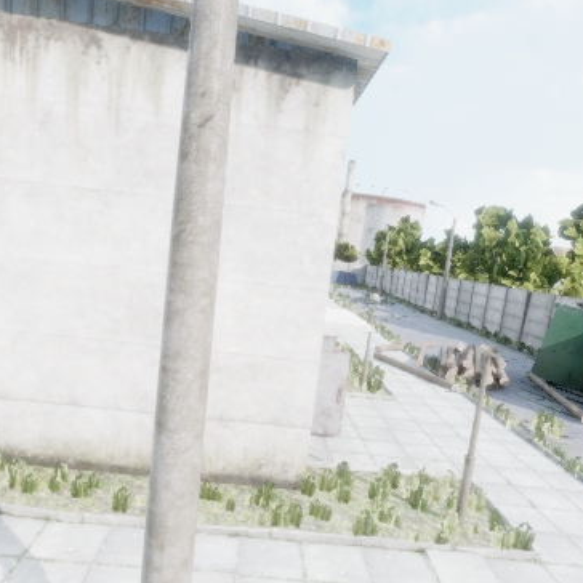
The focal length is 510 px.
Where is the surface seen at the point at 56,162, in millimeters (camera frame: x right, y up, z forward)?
(-4141, 2234, 9057)

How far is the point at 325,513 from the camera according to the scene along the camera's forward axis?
28.9ft

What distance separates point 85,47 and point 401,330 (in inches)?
1176

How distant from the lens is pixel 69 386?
9.39m

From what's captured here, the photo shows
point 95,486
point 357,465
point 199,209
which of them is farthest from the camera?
point 357,465

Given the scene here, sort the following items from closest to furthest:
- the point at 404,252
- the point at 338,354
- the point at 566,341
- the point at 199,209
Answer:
1. the point at 199,209
2. the point at 338,354
3. the point at 566,341
4. the point at 404,252

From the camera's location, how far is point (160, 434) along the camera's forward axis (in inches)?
154

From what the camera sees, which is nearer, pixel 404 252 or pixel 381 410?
pixel 381 410

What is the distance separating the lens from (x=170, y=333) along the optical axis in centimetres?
386

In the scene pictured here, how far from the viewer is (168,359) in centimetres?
387

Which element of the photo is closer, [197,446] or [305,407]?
[197,446]

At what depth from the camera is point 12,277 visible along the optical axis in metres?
9.16

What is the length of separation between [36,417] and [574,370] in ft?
69.4

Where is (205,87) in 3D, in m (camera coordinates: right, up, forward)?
(-0.62, 1.43, 3.73)

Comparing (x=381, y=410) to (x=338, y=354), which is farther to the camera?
(x=381, y=410)

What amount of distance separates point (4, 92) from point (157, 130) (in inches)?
105

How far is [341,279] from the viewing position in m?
79.2

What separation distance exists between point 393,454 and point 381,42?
29.1 feet

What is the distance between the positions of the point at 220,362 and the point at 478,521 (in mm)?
5695

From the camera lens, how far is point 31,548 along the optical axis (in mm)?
6974

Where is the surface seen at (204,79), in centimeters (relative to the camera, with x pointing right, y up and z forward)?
(-63, 149, 373)

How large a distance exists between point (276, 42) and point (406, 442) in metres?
9.78

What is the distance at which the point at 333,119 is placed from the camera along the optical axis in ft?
30.5
